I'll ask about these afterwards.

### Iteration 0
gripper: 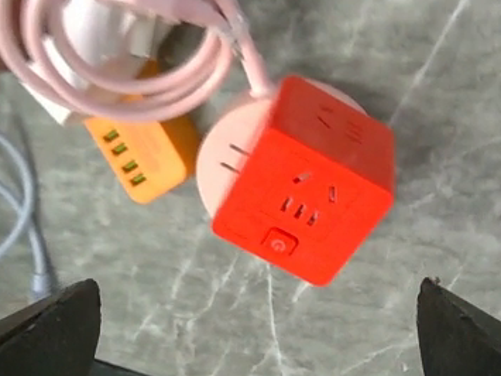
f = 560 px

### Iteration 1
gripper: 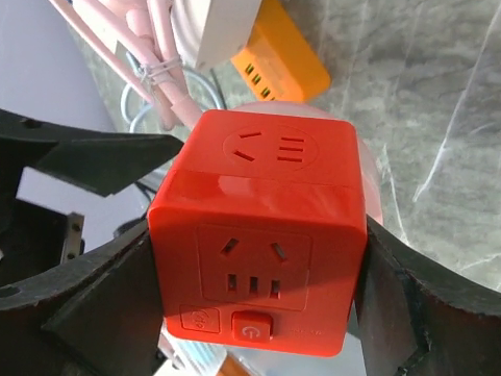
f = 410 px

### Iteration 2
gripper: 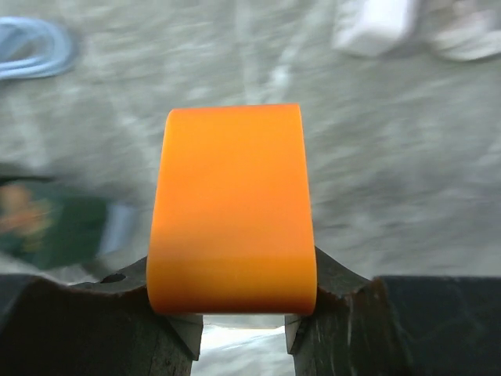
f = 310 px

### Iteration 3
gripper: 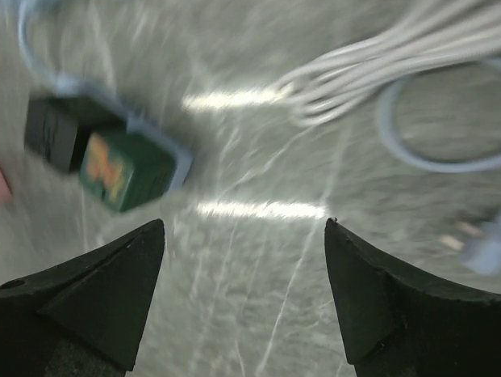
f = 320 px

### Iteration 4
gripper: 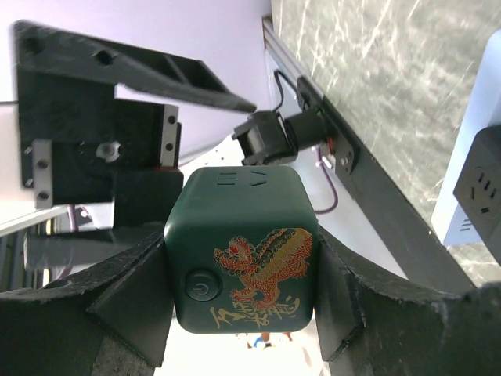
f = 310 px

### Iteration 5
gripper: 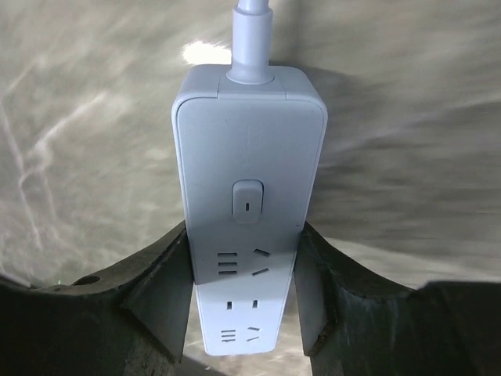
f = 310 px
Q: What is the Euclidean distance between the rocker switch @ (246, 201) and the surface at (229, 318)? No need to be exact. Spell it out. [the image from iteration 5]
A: Eighty-five millimetres
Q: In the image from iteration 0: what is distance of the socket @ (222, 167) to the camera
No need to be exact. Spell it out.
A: Three hundred millimetres
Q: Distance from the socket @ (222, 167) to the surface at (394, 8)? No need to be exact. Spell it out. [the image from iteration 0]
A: One hundred twenty millimetres
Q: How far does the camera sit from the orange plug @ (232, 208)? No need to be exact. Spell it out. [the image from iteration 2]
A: Seventy-nine millimetres
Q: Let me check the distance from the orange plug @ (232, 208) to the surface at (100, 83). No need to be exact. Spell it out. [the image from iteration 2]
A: Two hundred ninety-eight millimetres
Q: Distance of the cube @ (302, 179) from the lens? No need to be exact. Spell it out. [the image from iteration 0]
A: Two hundred eighteen millimetres
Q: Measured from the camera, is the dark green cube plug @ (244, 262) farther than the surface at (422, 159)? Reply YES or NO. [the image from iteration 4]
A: NO
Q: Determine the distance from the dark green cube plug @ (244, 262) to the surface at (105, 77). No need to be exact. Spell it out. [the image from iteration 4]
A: One hundred twenty-three millimetres
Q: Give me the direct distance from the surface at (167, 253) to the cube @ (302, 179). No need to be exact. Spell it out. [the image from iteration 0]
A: Two hundred seven millimetres
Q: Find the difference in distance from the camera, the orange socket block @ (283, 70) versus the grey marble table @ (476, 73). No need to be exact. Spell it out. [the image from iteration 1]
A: Seventy-one millimetres
